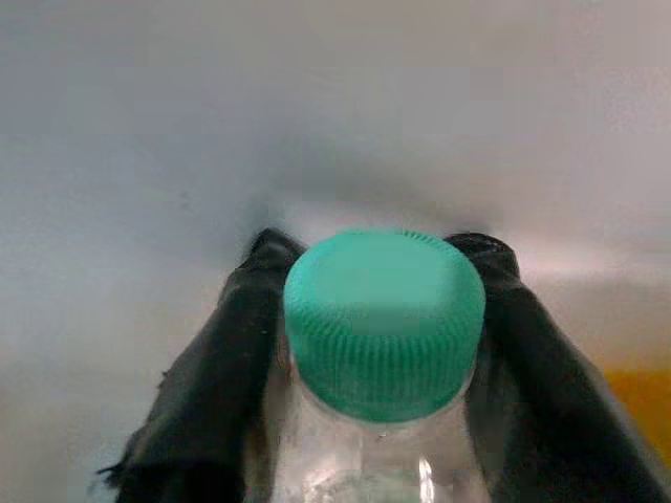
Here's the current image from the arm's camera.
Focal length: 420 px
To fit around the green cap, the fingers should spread 3.1 centimetres.
